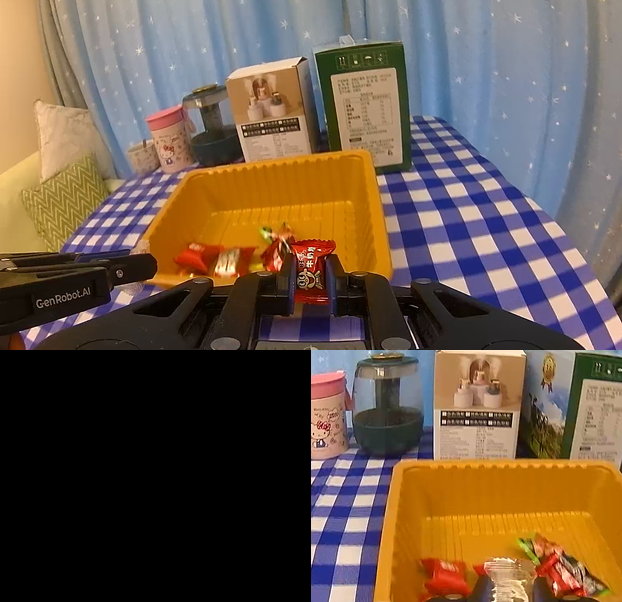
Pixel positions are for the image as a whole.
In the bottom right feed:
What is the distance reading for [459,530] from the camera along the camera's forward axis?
1.218ft

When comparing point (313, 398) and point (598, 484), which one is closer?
point (598, 484)

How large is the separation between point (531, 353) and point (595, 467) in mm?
231

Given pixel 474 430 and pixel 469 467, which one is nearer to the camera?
pixel 469 467

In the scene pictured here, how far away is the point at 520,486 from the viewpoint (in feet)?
1.257

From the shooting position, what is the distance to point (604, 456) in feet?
1.479

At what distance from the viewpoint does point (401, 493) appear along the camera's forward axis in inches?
12.98

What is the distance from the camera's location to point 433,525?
14.81 inches

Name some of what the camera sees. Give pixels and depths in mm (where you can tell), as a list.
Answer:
- white box (477,401): 476 mm
- dark jar (388,404): 519 mm
- orange tray (506,494): 385 mm
- clear-wrapped snack (508,599)
- green box (588,412): 411 mm
- pink cup (323,418): 508 mm

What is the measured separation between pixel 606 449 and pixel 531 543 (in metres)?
0.212

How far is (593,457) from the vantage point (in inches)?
17.60

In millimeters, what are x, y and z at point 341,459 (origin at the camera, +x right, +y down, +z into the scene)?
(-214, -31, 528)

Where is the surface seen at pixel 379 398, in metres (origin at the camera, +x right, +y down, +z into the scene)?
(-0.146, -0.128, 0.513)

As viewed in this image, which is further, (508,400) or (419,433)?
(419,433)

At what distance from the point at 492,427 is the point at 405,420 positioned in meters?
0.150

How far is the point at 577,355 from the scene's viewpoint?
1.216 ft

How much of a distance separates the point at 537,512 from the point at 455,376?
227mm

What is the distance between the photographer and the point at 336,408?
51.8 cm
